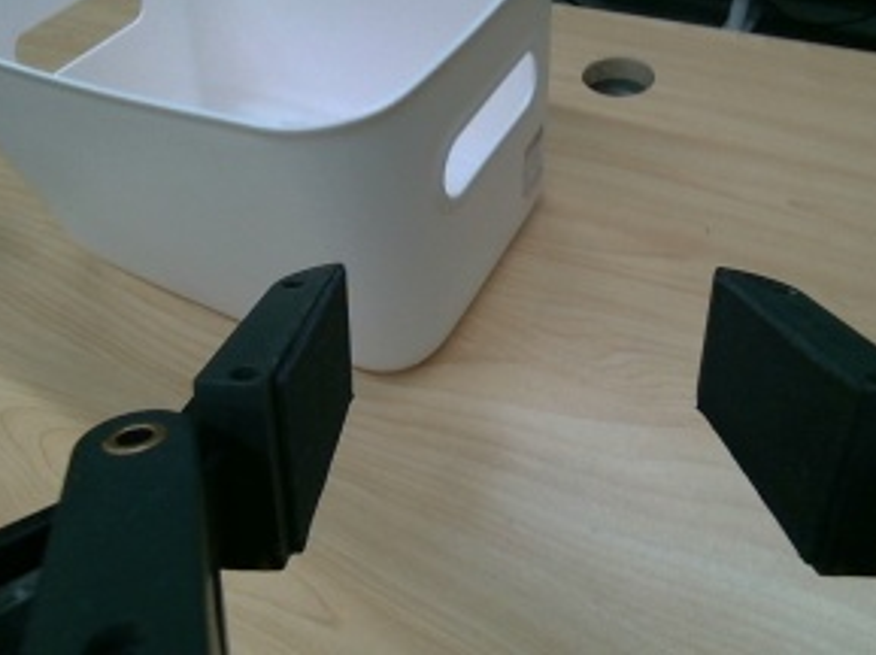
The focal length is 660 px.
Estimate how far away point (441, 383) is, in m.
0.308
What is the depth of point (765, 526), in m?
0.253
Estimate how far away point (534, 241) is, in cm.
36.3
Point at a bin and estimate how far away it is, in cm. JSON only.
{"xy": [207, 201], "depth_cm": 24.6}
